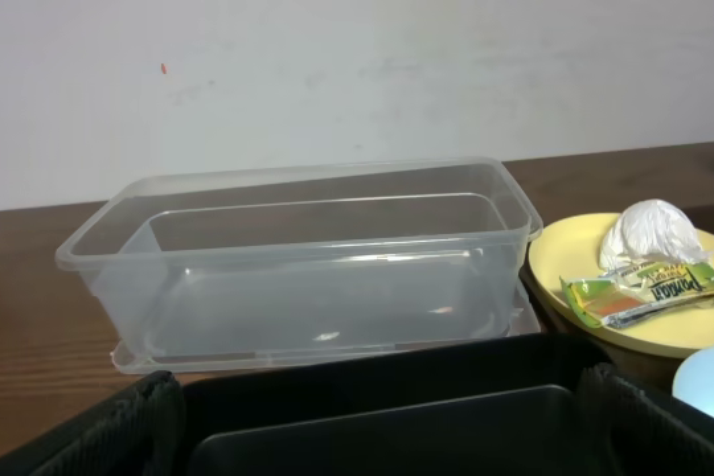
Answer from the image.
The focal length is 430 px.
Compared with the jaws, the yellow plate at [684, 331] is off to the right.
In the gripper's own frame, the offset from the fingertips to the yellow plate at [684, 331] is 9.0 inches right, 5.0 inches down and 7.2 inches forward.
